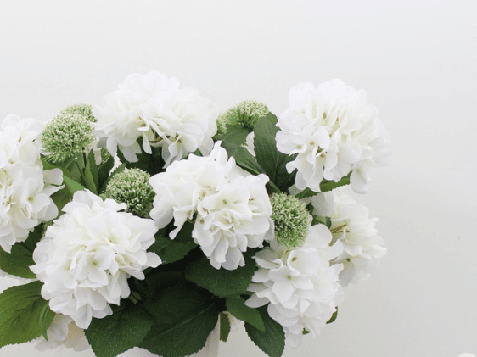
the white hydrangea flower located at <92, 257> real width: 0.120 meters
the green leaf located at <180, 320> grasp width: 0.082 meters
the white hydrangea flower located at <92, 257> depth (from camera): 0.970 meters
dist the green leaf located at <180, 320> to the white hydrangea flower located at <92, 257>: 0.139 meters
